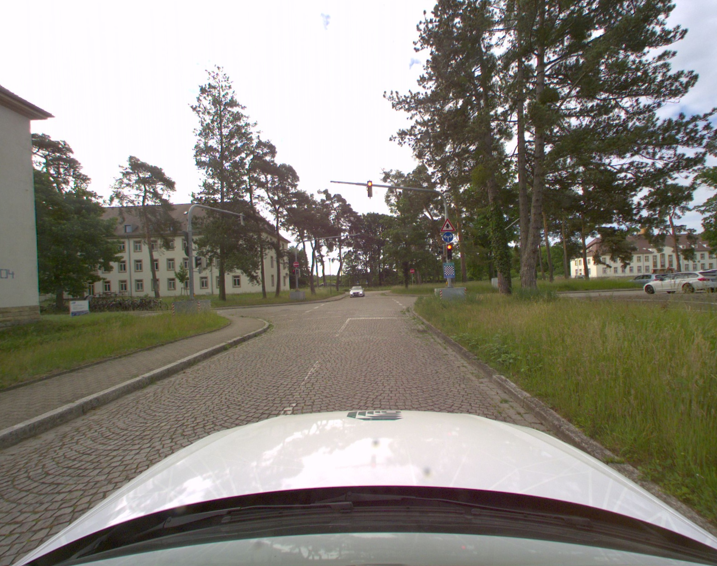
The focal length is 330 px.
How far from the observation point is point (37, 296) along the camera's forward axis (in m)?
19.4

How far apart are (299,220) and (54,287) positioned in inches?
893

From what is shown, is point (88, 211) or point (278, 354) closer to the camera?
point (278, 354)

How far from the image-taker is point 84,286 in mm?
32298

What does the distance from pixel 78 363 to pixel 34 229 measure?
18510 millimetres

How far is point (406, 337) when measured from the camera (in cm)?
932

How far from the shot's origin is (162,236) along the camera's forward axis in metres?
51.2

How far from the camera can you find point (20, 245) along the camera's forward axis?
61.2 ft

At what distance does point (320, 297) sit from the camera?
39.8m

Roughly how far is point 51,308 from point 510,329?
132 ft

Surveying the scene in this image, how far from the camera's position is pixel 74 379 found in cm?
605

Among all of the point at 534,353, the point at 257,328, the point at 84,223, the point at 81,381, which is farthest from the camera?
the point at 84,223

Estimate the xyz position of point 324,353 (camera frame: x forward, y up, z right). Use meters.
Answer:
(7.43, -1.56, -0.73)

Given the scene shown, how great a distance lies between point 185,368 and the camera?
728 centimetres

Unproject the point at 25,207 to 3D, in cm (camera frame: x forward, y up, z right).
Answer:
(1904, 412, -1844)

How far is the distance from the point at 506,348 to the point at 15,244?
81.0 ft

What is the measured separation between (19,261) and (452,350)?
23.4 meters

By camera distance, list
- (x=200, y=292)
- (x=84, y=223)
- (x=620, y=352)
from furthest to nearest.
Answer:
(x=200, y=292)
(x=84, y=223)
(x=620, y=352)

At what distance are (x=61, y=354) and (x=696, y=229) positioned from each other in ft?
337

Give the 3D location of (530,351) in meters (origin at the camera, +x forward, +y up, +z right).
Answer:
(5.25, -1.09, 2.81)

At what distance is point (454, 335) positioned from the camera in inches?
306

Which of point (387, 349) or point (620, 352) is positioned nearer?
point (620, 352)

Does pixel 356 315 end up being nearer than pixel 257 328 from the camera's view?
No
